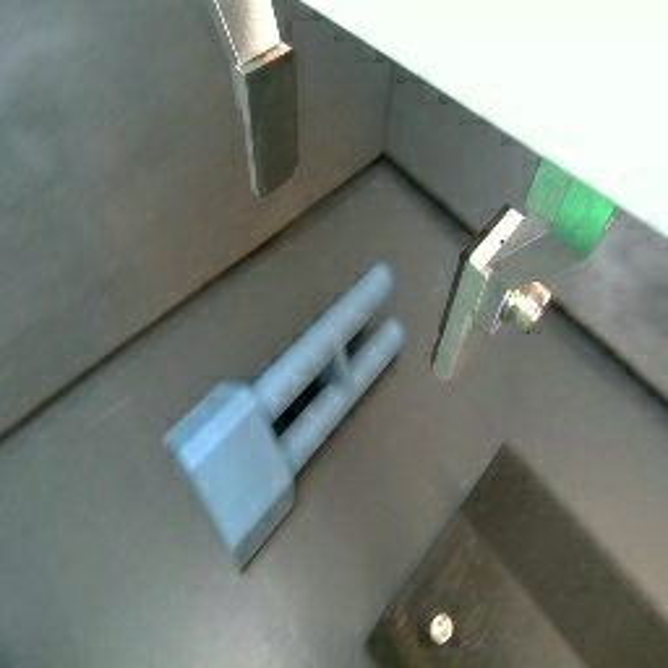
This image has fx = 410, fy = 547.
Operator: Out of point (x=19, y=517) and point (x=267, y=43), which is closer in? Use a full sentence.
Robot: Of point (x=267, y=43) and point (x=19, y=517), the one nearer the lens is point (x=267, y=43).
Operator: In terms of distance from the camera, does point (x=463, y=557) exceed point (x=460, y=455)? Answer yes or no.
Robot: no
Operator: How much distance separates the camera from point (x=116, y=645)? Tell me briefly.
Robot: The z-distance from the camera to point (x=116, y=645) is 20.7 centimetres.
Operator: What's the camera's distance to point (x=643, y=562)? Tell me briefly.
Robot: Point (x=643, y=562) sits 22.9 centimetres from the camera.
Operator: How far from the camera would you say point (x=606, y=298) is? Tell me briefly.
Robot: The camera is separated from point (x=606, y=298) by 28.5 centimetres.
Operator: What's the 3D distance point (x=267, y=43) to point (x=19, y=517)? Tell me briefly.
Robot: Point (x=267, y=43) and point (x=19, y=517) sit about 23.9 centimetres from each other.
